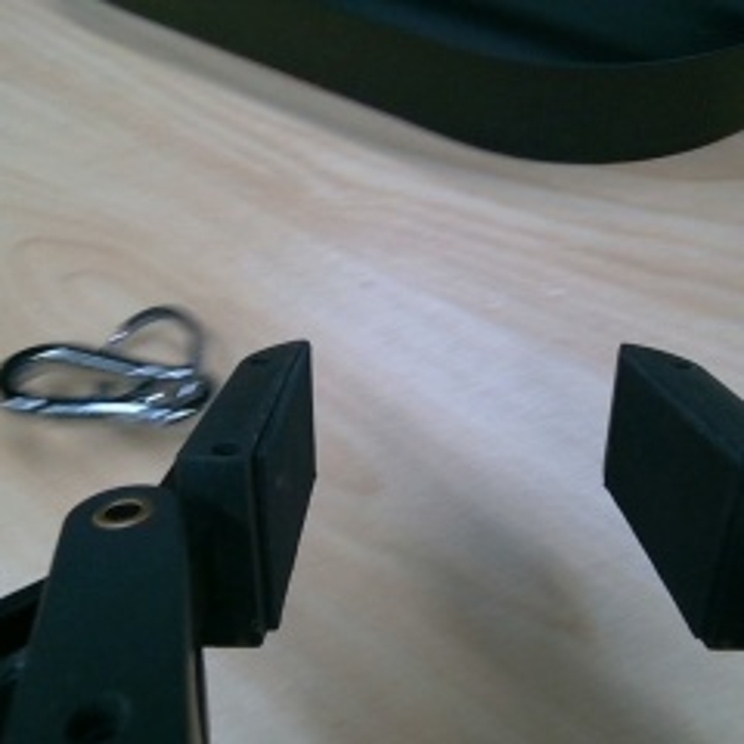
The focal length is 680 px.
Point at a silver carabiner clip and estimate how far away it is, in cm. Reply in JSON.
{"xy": [141, 392], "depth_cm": 14.6}
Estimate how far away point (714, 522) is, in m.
0.072
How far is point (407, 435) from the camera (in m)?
0.145
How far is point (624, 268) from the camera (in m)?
0.162
